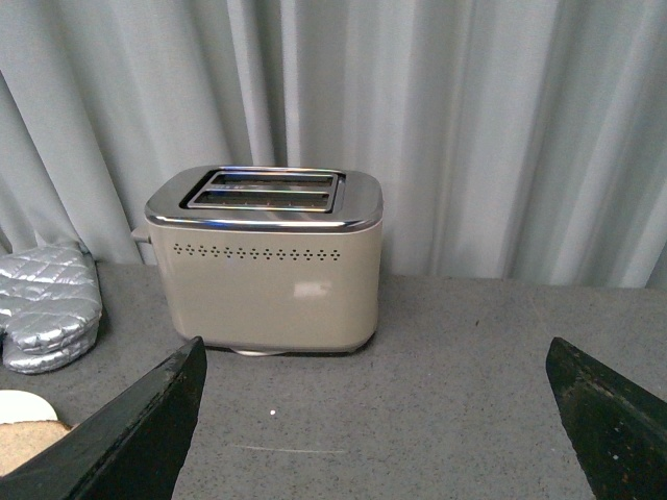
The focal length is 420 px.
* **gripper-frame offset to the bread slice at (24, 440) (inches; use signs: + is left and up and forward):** +11.9, -10.9, +6.8
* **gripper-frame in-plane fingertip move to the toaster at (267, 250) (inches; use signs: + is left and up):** +2.9, -5.2
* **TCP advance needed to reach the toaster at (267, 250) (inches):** 11.1
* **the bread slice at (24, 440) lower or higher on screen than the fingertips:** lower
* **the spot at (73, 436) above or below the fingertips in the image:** below
